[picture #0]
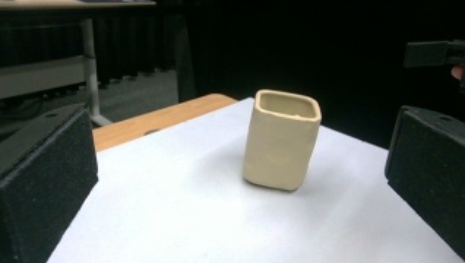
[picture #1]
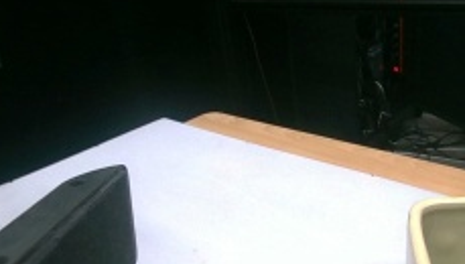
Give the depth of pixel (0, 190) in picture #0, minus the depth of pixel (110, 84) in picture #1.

-52.8 inches

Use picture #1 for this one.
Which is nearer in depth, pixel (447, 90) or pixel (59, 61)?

Pixel (59, 61)

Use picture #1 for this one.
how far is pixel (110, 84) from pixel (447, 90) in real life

~58.7 inches

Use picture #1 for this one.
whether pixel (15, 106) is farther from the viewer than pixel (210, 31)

No

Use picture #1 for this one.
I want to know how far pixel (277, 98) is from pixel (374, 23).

~31.9 inches

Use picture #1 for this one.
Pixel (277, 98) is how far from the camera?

~67.9 inches

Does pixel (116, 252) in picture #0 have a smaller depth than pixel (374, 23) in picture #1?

Yes

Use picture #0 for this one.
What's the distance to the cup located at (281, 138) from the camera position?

~14.9 inches

